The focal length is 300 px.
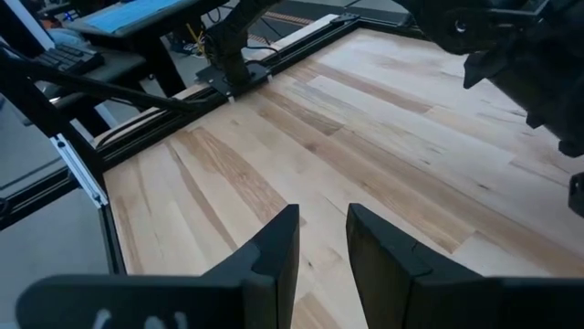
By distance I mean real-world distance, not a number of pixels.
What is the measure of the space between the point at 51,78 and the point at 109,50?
2.102 ft

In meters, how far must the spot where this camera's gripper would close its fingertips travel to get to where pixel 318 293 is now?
0.249

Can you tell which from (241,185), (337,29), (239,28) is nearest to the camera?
(241,185)

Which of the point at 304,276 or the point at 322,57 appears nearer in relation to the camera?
the point at 304,276

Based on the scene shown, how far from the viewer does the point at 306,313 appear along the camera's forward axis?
1.029 feet

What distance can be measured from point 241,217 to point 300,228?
9.4 cm

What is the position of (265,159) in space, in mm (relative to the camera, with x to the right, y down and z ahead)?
(-54, -11, 515)

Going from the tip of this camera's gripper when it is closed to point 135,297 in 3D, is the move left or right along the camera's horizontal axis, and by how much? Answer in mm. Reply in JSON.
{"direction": "left", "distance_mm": 30}

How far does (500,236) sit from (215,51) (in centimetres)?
61.0

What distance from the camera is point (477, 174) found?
1.266 feet

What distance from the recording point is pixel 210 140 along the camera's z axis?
602 millimetres

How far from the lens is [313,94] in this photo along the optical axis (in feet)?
2.066

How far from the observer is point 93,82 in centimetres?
54.2

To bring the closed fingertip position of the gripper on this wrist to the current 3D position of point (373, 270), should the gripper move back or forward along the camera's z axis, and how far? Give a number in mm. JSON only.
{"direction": "back", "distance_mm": 29}

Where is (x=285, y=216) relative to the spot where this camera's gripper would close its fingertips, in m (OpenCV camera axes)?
(-0.014, -0.003, -0.016)

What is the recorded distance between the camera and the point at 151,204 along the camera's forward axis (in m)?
0.506

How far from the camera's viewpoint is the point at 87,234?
48.9 cm

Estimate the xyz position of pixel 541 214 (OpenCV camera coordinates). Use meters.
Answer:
(0.273, 0.054, 0.328)

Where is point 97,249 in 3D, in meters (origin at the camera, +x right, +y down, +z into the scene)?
(-0.309, 0.131, 0.457)

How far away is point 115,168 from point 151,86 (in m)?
0.512

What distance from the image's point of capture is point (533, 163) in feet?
1.239

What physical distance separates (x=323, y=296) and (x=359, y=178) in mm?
175

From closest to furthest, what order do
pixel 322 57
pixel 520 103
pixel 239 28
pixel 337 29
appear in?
pixel 520 103 < pixel 239 28 < pixel 322 57 < pixel 337 29

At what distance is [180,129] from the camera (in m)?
0.667

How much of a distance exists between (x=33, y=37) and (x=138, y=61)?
1030 mm

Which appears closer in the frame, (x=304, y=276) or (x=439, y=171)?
(x=304, y=276)

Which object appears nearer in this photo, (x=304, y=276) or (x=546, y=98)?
(x=546, y=98)
